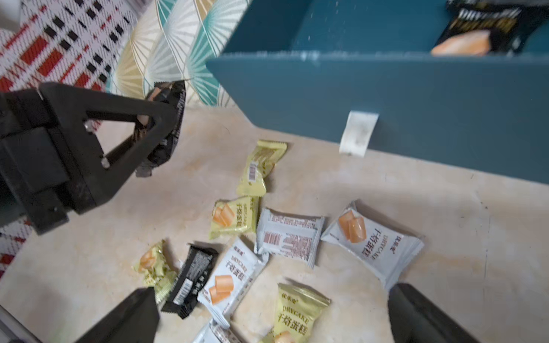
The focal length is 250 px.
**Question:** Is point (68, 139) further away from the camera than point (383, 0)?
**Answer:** Nope

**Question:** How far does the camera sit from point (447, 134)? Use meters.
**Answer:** Approximately 0.119 meters.

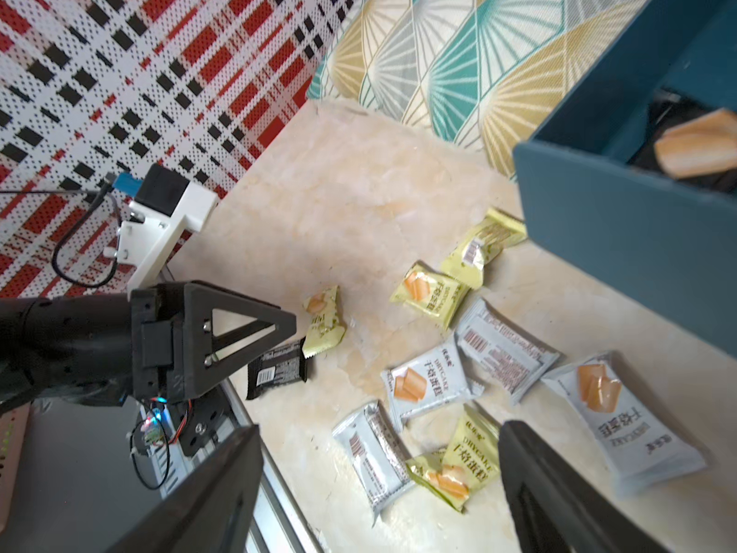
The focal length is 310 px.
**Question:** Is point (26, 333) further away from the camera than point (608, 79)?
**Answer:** Yep

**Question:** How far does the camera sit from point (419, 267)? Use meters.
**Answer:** Approximately 0.337 meters.

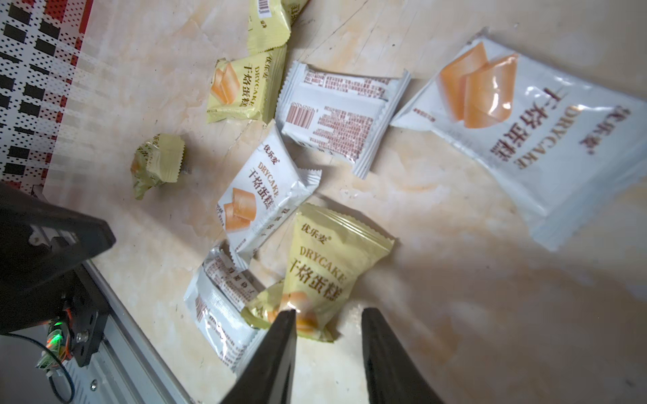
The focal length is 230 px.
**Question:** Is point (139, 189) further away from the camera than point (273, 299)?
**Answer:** Yep

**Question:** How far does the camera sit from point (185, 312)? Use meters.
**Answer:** Approximately 0.197 meters.

